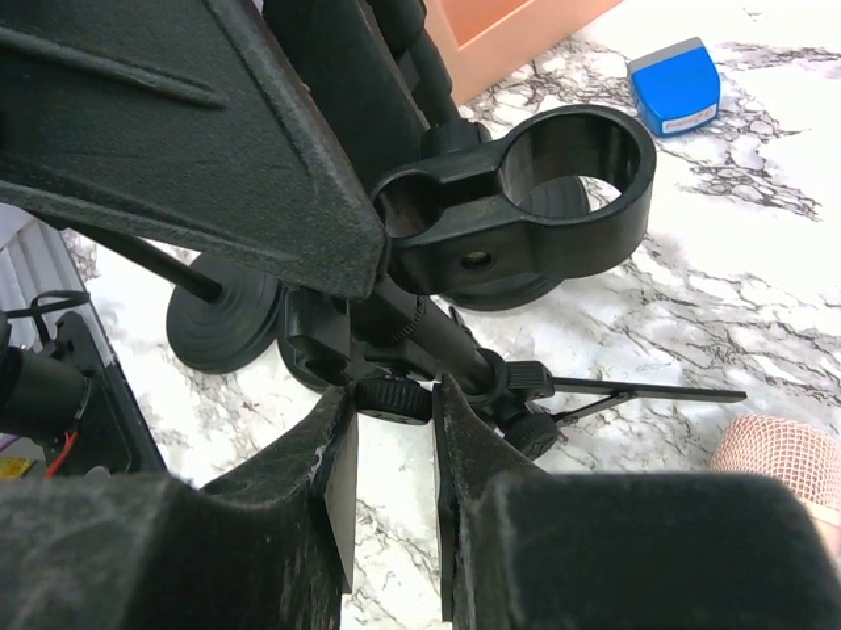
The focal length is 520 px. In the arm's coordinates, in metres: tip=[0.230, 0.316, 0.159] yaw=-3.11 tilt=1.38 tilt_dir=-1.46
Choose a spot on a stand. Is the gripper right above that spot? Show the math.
Stand: pixel (394, 394)
Where the gripper would land: (404, 386)
Gap right in the image: about 0.005 m
Gap up in the image: about -0.008 m
Image right, in the arm's axes = (cos(yaw), sin(yaw)) = (cos(-3.11), sin(-3.11)) = (-1.000, -0.032)
Image up, in the arm's axes = (-sin(yaw), cos(yaw)) = (0.032, -1.000)
Move = gap right * image right + gap up * image up = 0.005 * (-1.000, -0.032) + (-0.008) * (0.032, -1.000) = (-0.005, 0.008) m
Target = tip + move = (0.230, 0.316) + (-0.005, 0.008) = (0.225, 0.324) m
Distance to move = sqrt((-0.005)^2 + 0.008^2) = 0.009 m
Lined up (within 0.02 m)? 0.009 < 0.02, so yes
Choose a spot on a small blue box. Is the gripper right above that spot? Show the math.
Small blue box: pixel (673, 85)
Where the gripper would land: (404, 386)
Gap right in the image: about 0.120 m
Gap up in the image: about 0.207 m
Image right, in the arm's axes = (cos(yaw), sin(yaw)) = (cos(-3.11), sin(-3.11)) = (-1.000, -0.032)
Image up, in the arm's axes = (-sin(yaw), cos(yaw)) = (0.032, -1.000)
Move = gap right * image right + gap up * image up = 0.120 * (-1.000, -0.032) + 0.207 * (0.032, -1.000) = (-0.113, -0.211) m
Target = tip + move = (0.230, 0.316) + (-0.113, -0.211) = (0.117, 0.105) m
Distance to move = sqrt((-0.113)^2 + (-0.211)^2) = 0.239 m
Lined up (within 0.02 m)? 0.239 >= 0.02, so no
